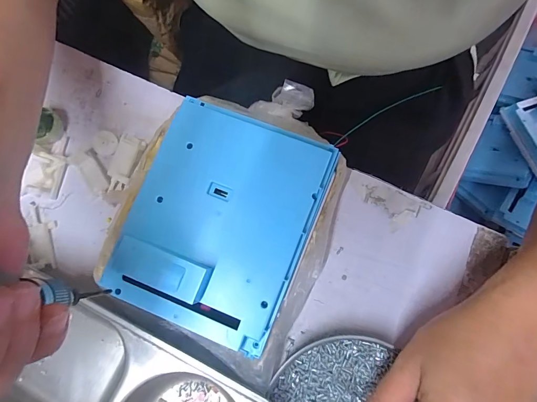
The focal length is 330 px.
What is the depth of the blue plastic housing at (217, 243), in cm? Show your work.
Opposite edges: (260, 121), (175, 325)
Actual span ≈ 15.6 cm
Span in the image = √((260 - 175)² + (325 - 121)²) = 221 px
Distance from the camera = focal length × actual span / span in the image = 330 × 15.6 / 221 = 23.3 cm
